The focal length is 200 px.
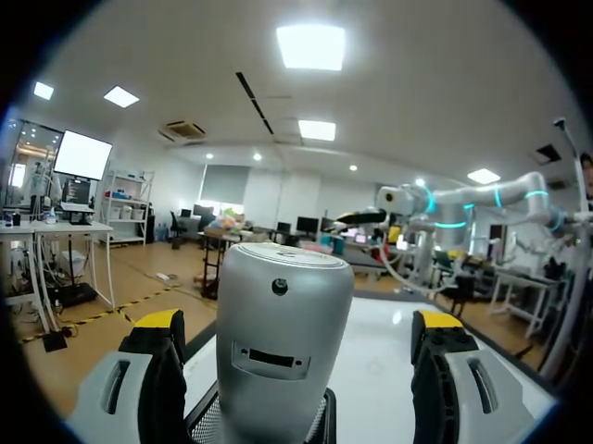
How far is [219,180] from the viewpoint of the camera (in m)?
5.045

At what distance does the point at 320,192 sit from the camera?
16.762 feet

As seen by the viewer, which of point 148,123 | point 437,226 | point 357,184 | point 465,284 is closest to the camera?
point 437,226

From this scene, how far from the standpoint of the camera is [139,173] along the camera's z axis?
332.8 centimetres

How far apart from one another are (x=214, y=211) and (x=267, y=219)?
1.522 meters

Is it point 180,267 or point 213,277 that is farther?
point 180,267

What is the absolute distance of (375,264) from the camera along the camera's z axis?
61.99 inches

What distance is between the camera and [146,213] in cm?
351.4

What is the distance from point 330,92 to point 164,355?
8.645 feet

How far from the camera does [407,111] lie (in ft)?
6.401

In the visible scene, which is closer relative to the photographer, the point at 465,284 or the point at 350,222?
the point at 350,222

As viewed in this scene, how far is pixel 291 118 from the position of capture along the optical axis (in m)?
2.789

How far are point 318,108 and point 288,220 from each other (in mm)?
3138

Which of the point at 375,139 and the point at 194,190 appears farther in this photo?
the point at 194,190

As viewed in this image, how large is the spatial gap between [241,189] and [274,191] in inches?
36.20

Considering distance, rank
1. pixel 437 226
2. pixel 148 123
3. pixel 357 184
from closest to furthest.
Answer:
pixel 437 226
pixel 148 123
pixel 357 184

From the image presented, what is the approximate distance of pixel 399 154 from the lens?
10.728 ft

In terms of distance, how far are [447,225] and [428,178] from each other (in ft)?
14.324

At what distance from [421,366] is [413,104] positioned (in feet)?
8.886

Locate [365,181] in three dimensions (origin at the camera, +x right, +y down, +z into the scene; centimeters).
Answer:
(178.0, -130.3, 511.4)

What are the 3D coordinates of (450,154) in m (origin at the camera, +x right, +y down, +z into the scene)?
(2.689, -1.348, 2.576)

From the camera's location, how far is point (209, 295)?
6.774 feet

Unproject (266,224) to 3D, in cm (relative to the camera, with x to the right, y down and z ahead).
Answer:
(-90.8, -11.9, 510.8)
